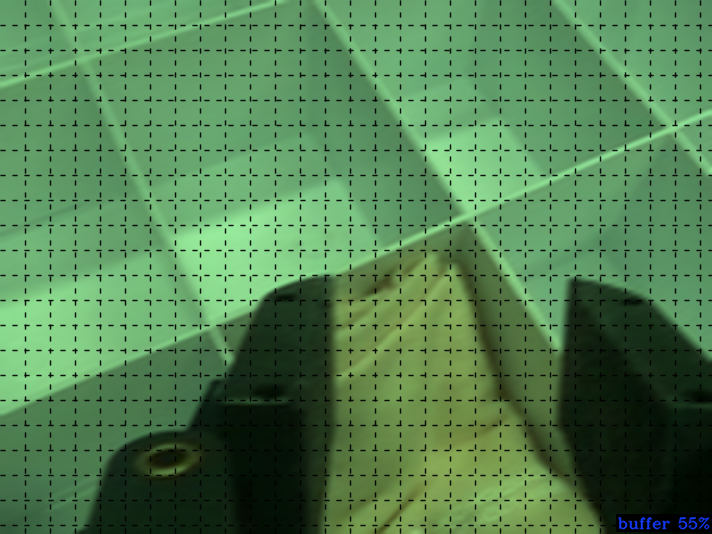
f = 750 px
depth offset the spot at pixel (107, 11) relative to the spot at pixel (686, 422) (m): 0.190
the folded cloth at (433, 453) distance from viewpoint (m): 0.168
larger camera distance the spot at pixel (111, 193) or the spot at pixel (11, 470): spot at pixel (111, 193)
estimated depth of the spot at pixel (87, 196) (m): 0.219
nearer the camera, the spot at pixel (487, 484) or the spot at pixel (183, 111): spot at pixel (487, 484)
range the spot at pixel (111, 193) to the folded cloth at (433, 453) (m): 0.123
